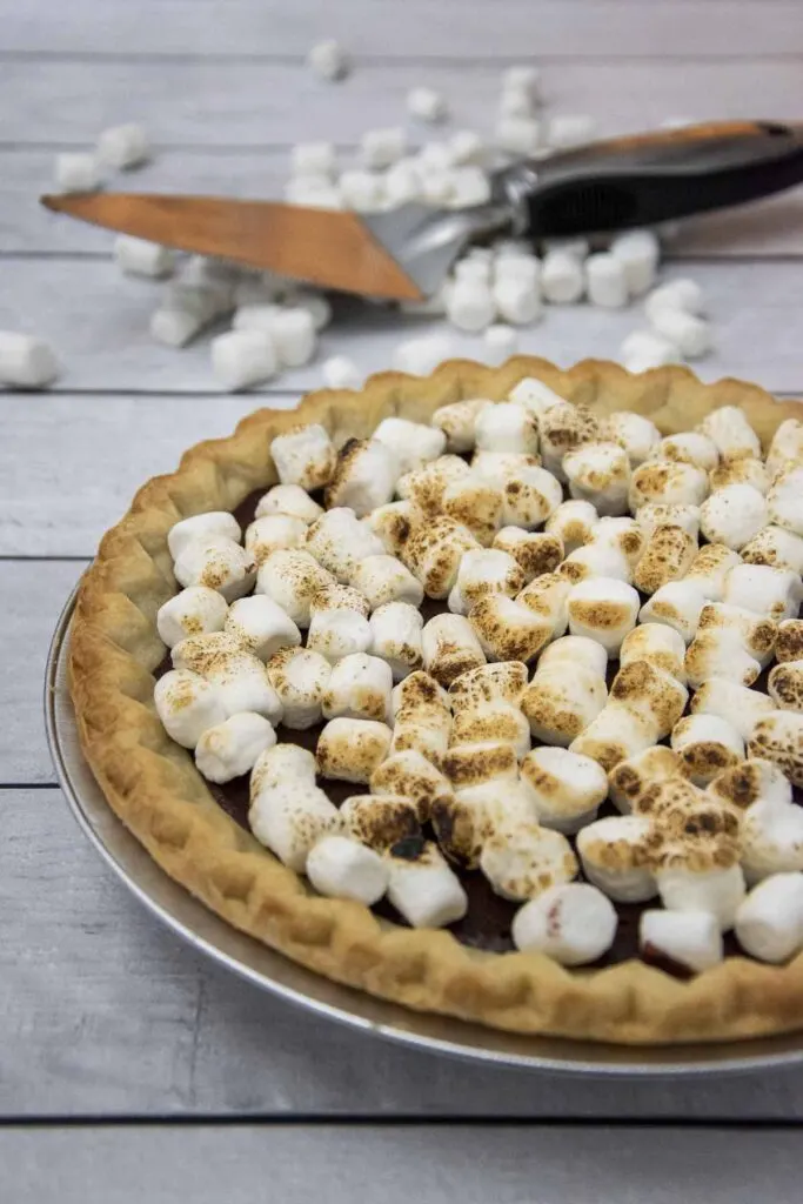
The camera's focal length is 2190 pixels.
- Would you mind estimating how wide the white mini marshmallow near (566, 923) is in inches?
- about 0.6 inches
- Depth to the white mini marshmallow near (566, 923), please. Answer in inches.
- about 12.9 inches
